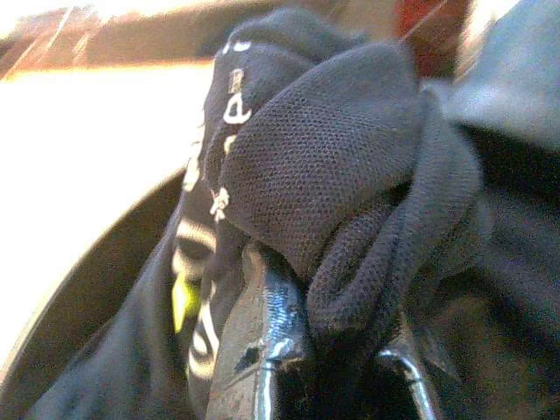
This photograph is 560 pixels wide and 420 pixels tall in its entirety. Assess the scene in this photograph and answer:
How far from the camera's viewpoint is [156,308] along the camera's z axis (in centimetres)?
14.0

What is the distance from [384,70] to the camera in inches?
3.24

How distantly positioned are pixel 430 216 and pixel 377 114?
2.4cm

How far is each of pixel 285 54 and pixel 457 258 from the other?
0.204 ft

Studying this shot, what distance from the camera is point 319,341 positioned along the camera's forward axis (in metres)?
0.062

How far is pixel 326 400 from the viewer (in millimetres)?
63

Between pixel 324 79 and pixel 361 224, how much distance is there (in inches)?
1.26

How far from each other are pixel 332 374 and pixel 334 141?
4.4 centimetres

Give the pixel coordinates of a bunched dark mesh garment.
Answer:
(332,166)

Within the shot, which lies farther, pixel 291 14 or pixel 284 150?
pixel 291 14

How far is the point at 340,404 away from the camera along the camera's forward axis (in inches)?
2.47

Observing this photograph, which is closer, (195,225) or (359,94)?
(359,94)

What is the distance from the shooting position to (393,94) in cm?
7.9

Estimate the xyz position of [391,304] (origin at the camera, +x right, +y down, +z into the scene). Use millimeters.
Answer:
(19, 16, 61)

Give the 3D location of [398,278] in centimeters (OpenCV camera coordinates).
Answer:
(2.1, 1.2, 6.2)

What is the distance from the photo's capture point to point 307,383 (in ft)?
0.186

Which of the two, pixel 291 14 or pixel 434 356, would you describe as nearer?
pixel 434 356

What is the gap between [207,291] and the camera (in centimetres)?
11.7
